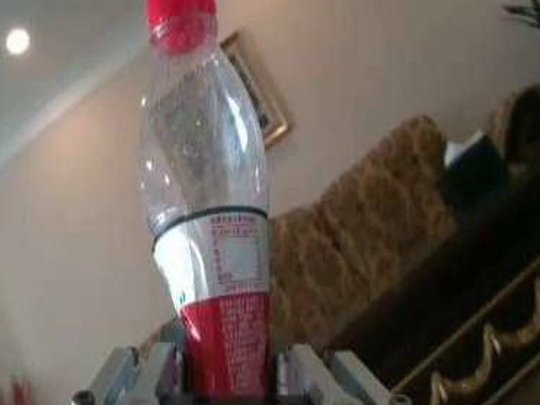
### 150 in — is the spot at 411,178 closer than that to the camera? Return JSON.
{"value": true}

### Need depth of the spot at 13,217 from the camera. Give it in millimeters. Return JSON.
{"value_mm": 2891}

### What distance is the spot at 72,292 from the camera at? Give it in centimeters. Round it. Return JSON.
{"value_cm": 280}

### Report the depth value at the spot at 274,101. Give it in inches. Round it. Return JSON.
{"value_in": 124}

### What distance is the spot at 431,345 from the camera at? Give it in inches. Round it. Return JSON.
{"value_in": 33}

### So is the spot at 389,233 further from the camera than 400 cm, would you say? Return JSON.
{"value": false}

